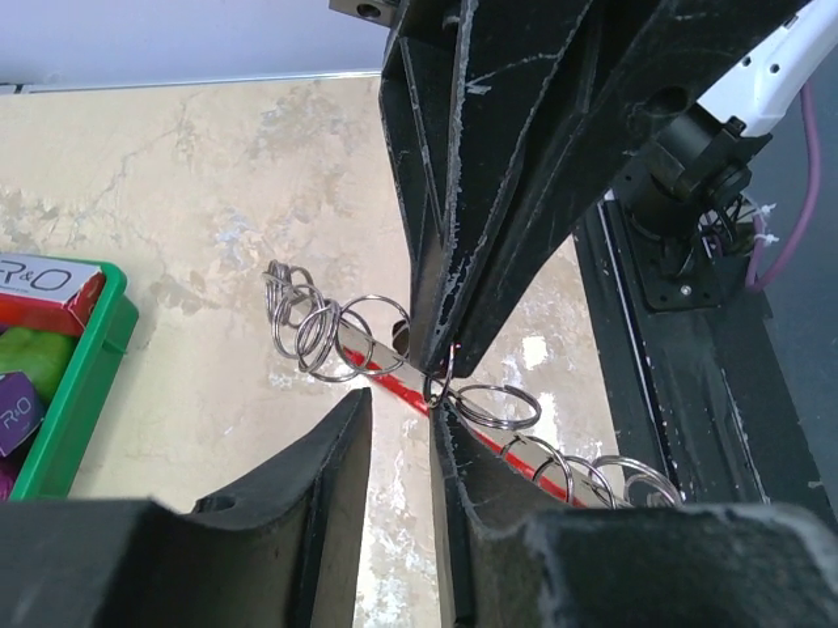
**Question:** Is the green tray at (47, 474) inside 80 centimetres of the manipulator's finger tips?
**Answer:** Yes

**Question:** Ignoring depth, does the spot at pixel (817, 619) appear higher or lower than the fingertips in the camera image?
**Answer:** Lower

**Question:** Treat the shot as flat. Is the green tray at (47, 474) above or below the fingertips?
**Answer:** Below

